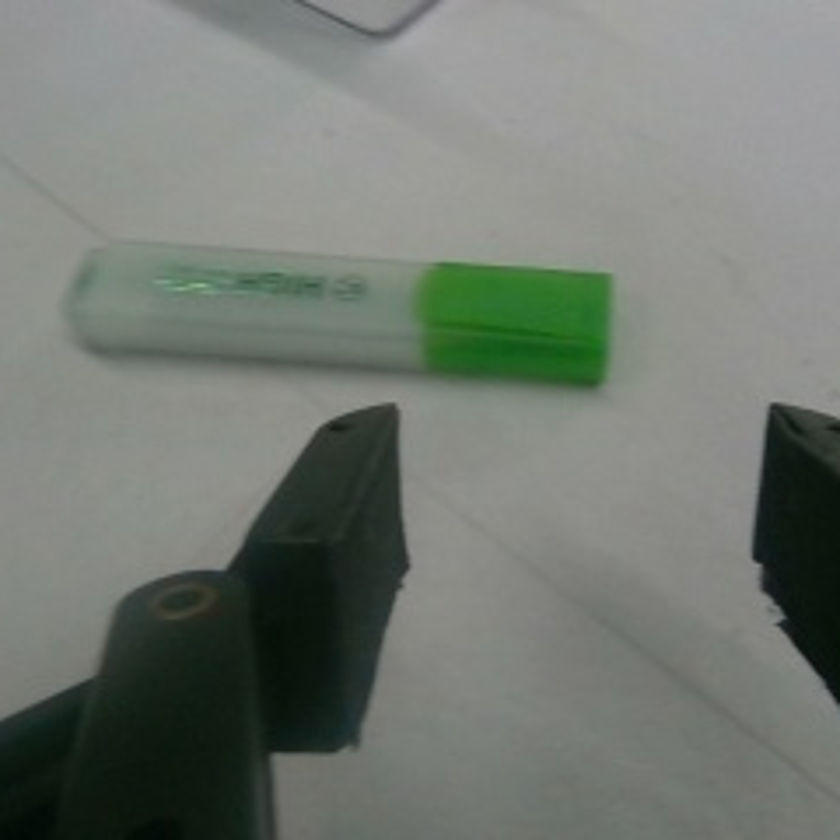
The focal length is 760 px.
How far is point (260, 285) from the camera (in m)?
0.165
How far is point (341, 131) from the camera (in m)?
0.206
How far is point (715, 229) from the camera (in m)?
0.186
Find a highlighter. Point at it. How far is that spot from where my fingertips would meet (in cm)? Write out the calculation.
Where the fingertips would meet: pixel (573, 463), depth ~ 11.2 cm
Highlighter: pixel (344, 320), depth ~ 16.2 cm
Ahead = object depth - fingertip depth = 16.2 - 11.2 = 5.0 cm
Right of the fingertips ~ -4.5 cm
Down from the fingertips ~ -2.8 cm
Straight-line distance = sqrt(ahead**2 + right**2 + down**2) = sqrt(5.0**2 + (-4.5)**2 + (-2.8)**2) = 7.3 cm
